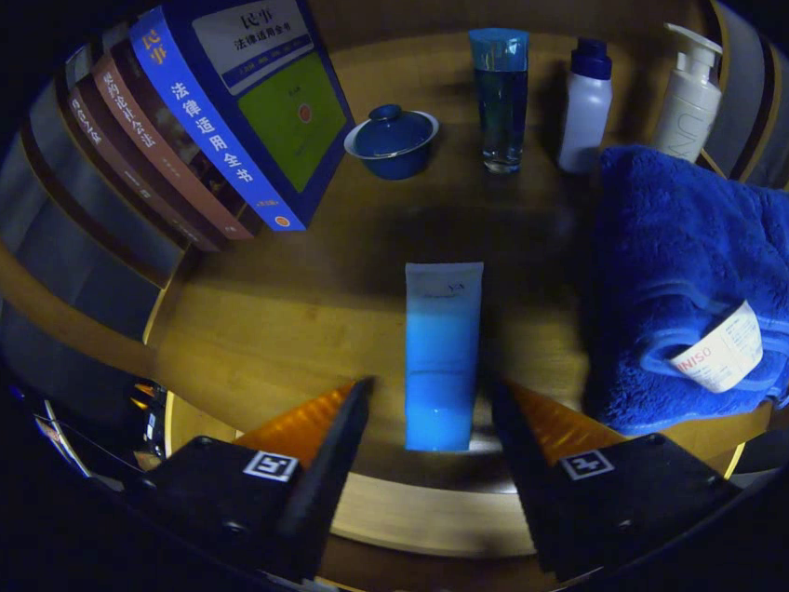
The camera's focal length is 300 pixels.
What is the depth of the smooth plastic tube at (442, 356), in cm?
14.0
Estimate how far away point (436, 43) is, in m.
0.196
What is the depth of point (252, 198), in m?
0.201
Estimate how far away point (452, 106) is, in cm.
26.6
